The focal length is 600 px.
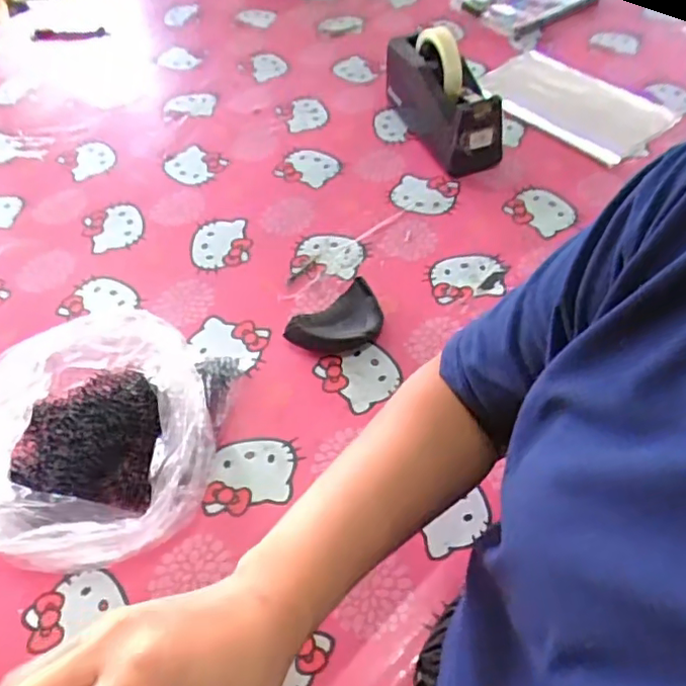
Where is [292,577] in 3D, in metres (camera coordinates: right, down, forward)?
(-0.024, 0.112, 0.289)

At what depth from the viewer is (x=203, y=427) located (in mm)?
522

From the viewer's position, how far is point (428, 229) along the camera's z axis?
2.392 ft

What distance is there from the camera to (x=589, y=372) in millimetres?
271

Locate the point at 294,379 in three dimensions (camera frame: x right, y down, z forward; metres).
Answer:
(-0.048, 0.037, 0.607)

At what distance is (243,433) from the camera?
0.565m

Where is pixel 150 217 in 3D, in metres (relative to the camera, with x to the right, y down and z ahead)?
(-0.242, -0.158, 0.759)

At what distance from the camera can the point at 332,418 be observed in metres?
0.578

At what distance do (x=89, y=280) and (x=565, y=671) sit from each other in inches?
24.33

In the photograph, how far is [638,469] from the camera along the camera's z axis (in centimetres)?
23.4

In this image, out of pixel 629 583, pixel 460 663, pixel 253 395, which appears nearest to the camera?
pixel 629 583

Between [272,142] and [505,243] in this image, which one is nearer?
[505,243]

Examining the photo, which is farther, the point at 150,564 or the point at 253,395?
the point at 253,395

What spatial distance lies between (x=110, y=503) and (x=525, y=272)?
480 mm

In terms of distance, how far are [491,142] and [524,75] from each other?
0.801 ft

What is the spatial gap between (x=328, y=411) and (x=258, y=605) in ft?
1.053

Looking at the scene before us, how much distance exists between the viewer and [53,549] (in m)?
0.446

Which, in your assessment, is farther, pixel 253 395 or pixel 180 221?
pixel 180 221

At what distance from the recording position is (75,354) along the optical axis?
0.525 metres

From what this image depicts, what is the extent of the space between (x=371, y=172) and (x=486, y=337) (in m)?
0.475

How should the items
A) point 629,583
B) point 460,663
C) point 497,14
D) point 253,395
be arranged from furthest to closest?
1. point 497,14
2. point 253,395
3. point 460,663
4. point 629,583

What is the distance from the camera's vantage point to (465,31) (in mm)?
991

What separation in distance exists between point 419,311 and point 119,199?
1.365ft
